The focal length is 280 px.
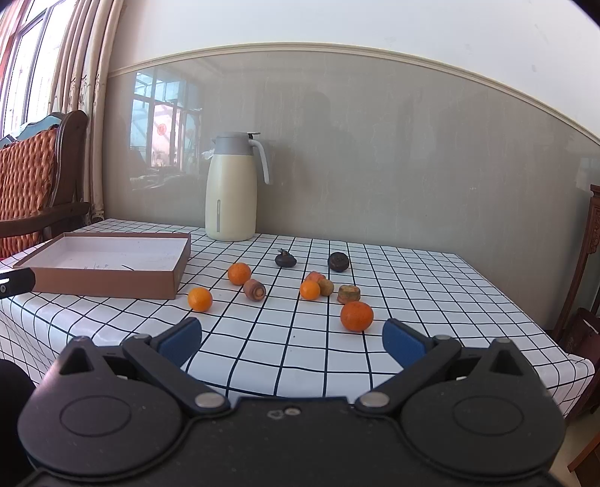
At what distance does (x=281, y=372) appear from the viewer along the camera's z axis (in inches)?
10.61

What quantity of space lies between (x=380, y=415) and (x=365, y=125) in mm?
771

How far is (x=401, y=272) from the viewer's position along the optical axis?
0.579m

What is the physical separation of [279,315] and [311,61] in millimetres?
690

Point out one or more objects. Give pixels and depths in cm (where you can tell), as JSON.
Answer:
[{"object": "wooden chair", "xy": [578, 333]}, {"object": "empty brown cardboard box", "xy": [108, 279], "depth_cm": 35.7}, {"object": "cream thermos jug", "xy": [231, 187], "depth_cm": 65.1}]

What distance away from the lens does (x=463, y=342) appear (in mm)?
319

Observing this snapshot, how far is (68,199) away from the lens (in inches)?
28.67

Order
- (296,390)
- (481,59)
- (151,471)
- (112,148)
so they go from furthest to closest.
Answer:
1. (112,148)
2. (481,59)
3. (296,390)
4. (151,471)

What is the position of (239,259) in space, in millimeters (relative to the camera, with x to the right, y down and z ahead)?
(-113, 12, 581)

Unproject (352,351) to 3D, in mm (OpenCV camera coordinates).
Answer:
(70, 115, 310)

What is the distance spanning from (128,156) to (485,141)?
45.62 inches

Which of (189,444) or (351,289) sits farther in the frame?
(351,289)

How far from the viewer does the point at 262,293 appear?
1.351ft

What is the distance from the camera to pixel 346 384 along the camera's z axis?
0.255 m

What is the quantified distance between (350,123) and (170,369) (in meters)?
0.765

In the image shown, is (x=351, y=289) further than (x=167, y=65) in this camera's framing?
No

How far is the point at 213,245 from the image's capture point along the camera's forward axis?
0.657 m

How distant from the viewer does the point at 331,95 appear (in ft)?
2.227
